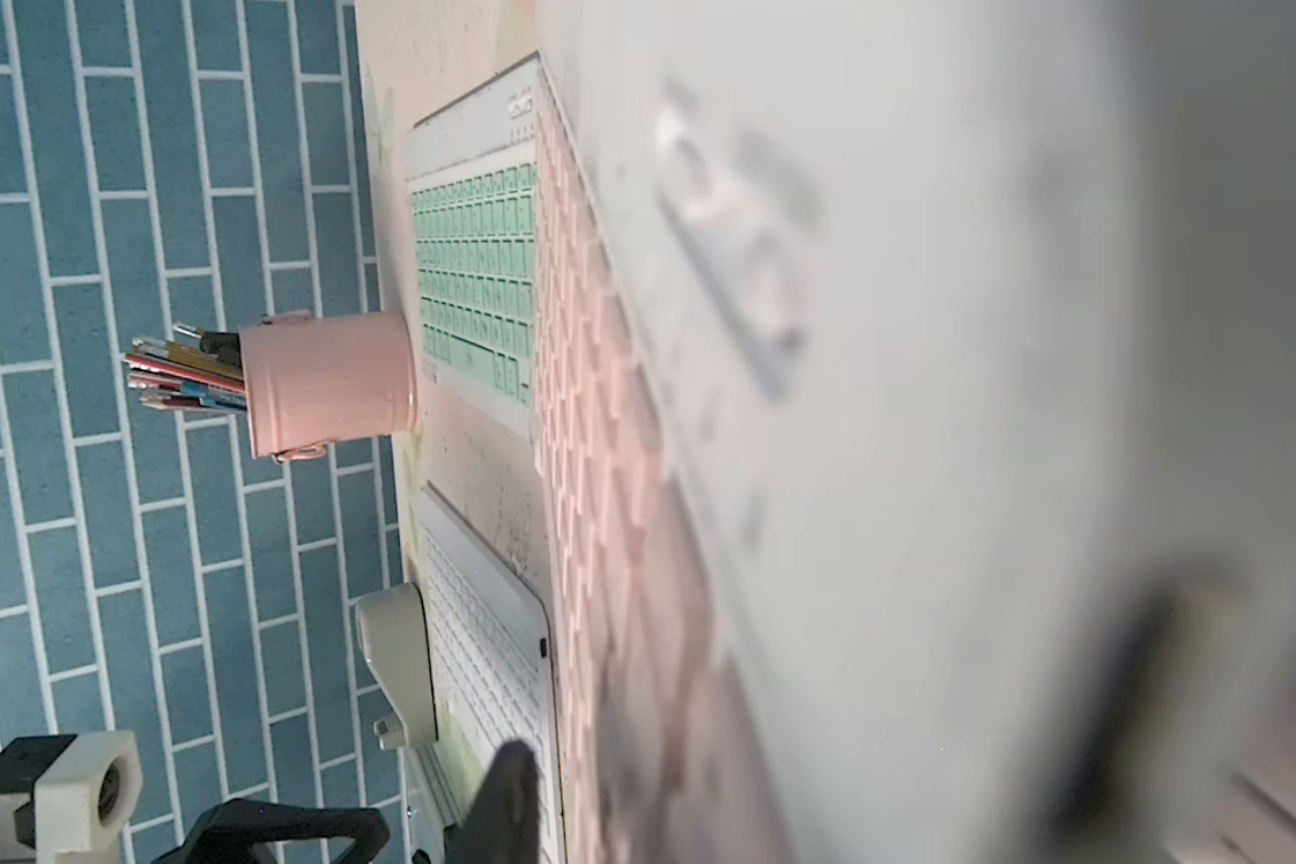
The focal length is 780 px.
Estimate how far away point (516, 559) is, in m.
0.398
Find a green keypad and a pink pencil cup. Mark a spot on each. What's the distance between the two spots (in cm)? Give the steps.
Green keypad: pixel (471, 216), depth ≈ 39.5 cm
Pink pencil cup: pixel (324, 370), depth ≈ 54.9 cm
Difference across the image ≈ 15.1 cm
Depth difference = 54.9 - 39.5 = 15.4 cm
Total distance = √(difference across the image² + depth difference²) = √(15.1² + 15.4²) = 21.6 cm
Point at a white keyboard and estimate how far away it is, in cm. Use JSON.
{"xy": [486, 615], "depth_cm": 45.4}
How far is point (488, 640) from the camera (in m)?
0.460
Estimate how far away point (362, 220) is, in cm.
72.0
